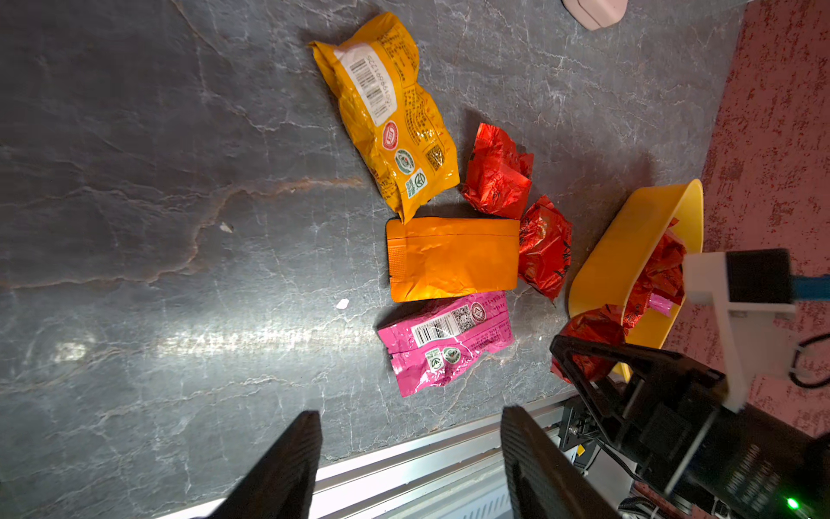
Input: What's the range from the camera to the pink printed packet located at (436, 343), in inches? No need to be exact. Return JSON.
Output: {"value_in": 9}
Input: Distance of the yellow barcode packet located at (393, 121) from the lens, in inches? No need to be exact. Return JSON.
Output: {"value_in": 7}
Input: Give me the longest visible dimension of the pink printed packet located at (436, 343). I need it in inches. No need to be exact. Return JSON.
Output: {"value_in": 4}
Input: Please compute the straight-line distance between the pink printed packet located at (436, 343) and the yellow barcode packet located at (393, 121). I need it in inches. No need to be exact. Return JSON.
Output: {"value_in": 6}
